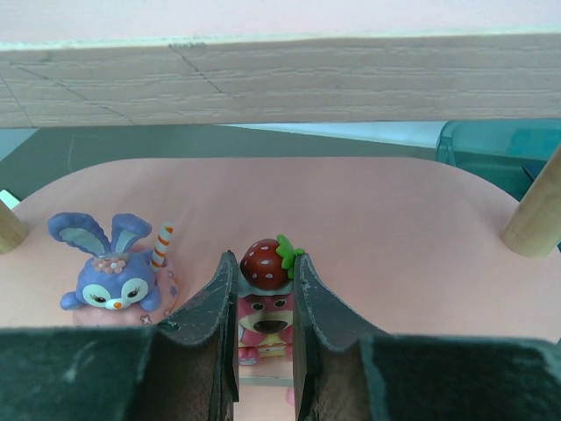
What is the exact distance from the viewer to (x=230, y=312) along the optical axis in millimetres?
84

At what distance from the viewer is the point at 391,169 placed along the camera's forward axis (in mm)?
277

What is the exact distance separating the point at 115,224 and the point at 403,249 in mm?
171

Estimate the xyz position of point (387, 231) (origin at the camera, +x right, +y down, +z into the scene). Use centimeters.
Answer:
(7.3, 1.2, 23.5)

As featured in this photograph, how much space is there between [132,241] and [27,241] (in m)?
0.141

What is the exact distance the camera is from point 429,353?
3.3 centimetres

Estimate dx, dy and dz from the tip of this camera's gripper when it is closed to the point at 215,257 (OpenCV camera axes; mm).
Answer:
(-39, 9, 77)

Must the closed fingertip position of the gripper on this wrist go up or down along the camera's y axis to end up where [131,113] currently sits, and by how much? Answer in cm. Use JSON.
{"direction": "up", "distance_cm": 3.9}

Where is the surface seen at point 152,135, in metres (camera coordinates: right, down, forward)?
(-0.248, -0.151, 0.665)

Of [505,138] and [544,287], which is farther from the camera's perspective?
[505,138]

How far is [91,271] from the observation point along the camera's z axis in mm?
157

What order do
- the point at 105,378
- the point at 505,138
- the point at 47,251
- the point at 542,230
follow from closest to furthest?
the point at 105,378 < the point at 542,230 < the point at 47,251 < the point at 505,138

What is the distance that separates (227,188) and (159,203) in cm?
5.3

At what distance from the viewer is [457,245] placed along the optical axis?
0.737ft

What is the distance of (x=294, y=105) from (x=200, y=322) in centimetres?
5.1

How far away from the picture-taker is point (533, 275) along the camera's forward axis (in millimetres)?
207

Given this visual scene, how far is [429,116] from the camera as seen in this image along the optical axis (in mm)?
63

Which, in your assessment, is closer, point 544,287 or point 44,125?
point 44,125

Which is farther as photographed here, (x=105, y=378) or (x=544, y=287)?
(x=544, y=287)

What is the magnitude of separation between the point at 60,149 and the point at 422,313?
0.696 meters

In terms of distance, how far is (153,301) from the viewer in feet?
0.594

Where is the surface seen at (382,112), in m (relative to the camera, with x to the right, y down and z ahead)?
(0.019, -0.019, 0.063)

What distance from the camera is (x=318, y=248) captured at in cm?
22.8

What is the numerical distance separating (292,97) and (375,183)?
0.715 feet

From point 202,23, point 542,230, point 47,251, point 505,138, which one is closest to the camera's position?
point 202,23

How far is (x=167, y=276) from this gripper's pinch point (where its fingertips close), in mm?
78

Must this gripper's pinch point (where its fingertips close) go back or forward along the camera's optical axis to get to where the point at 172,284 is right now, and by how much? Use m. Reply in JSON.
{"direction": "forward", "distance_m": 0.046}
